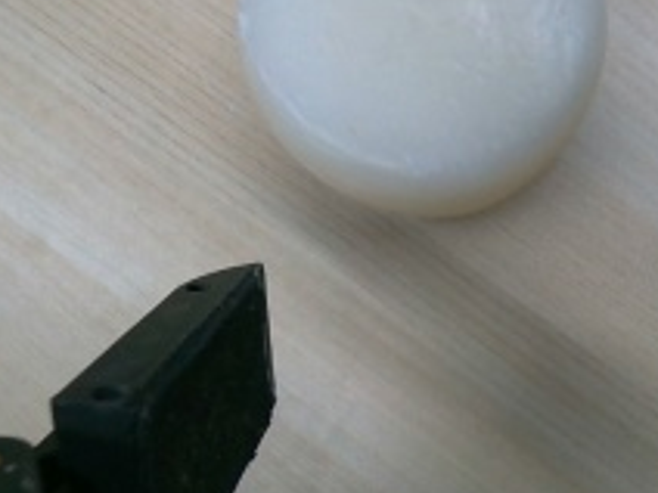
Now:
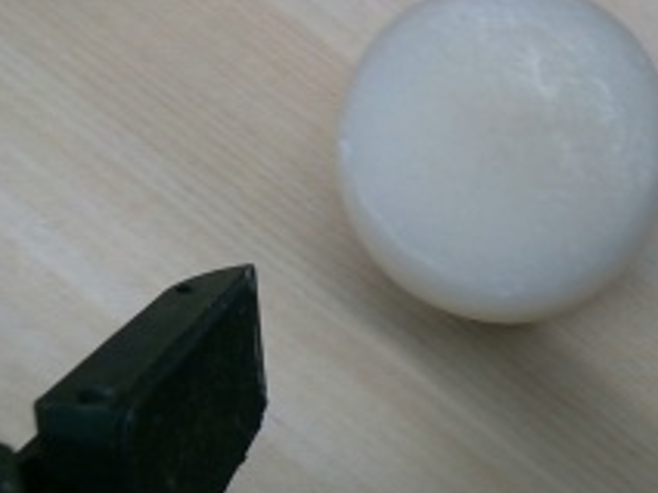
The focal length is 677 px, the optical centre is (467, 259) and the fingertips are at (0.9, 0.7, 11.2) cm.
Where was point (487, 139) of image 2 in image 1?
[395, 7]
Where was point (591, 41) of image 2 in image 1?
out of view
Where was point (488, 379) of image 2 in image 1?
[424, 285]
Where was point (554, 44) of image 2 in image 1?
out of view
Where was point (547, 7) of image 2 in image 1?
out of view
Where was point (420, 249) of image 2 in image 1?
[325, 127]
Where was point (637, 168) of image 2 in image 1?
[561, 36]
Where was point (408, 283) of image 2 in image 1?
[317, 169]
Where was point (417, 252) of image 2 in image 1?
[322, 131]
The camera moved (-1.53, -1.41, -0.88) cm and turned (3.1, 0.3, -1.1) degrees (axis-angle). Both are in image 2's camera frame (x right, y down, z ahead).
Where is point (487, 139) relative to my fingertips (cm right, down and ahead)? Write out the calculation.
Same point in image 1: (395, 7)
Lens distortion: small
Without the rotation = (395, 7) rotated by (-3.1, -0.3, 1.1) degrees = (397, 46)
Disparity in y = 46 − 139 = -93 px
Pixels from centre = 46 − 259 = -213 px
Depth = (focal length × move down − pixels from centre × move ahead) / disparity = (677 × (-1.41) − (-213) × (-0.88)) / (-93) = (-954.57 − 187.44) / (-93) = -1142.01 / (-93) = 12.3 cm
Right of the camera = (x − centre x) × depth / focal length = (487 − 467) × 12.3 / 677 = 0.4 cm
Down from the camera = (y − centre y) × depth / focal length = (139 − 259) × 12.3 / 677 = -2.2 cm
From the fingertips = (right, down, depth) − fingertips = (0.4, -2.2, 12.3) − (0.9, 0.7, 11.2) = (-0.5, -2.9, 1.1) cm
Would the fingertips close on that exact spot? no
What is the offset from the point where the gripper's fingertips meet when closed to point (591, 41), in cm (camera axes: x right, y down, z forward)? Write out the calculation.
Same point in image 1: out of view, so can't triangulate
Depth by eye ≈ 12.4 cm
Right of the camera = (x − centre x) × depth / focal length = (591 − 467) × 12.4 / 677 = 2.3 cm
Down from the camera = (y − centre y) × depth / focal length = (41 − 259) × 12.4 / 677 = -4.0 cm
From the fingertips = (right, down, depth) − fingertips = (2.3, -4.0, 12.4) − (0.9, 0.7, 11.2) = (1.4, -4.7, 1.2) cm
Would the fingertips close on that exact spot? no
